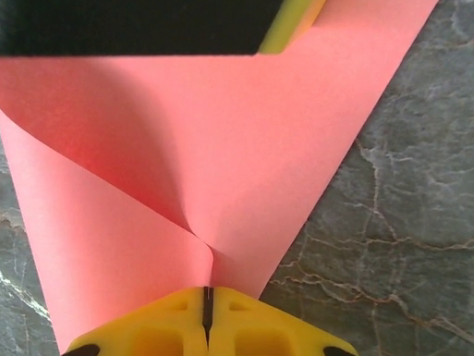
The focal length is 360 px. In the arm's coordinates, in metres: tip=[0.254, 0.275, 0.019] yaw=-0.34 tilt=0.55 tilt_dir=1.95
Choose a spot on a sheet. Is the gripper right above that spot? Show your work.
Sheet: pixel (188, 145)
Spot straight below the gripper: (218, 300)
Offset right in the picture ≈ -0.007 m
Offset up in the picture ≈ 0.041 m
Picture right, in the arm's axes = (cos(yaw), sin(yaw)) = (cos(-0.34), sin(-0.34)) = (0.943, -0.333)
Picture up, in the arm's axes = (-sin(yaw), cos(yaw)) = (0.333, 0.943)
Move = offset right × picture right + offset up × picture up = -0.007 × (0.943, -0.333) + 0.041 × (0.333, 0.943) = (0.007, 0.041) m
New position = tip + move = (0.254, 0.275) + (0.007, 0.041) = (0.261, 0.316) m
Distance to move = √(0.007² + 0.041²) = 0.042 m
Lined up (within 0.02 m)? 0.042 ≥ 0.02, so no
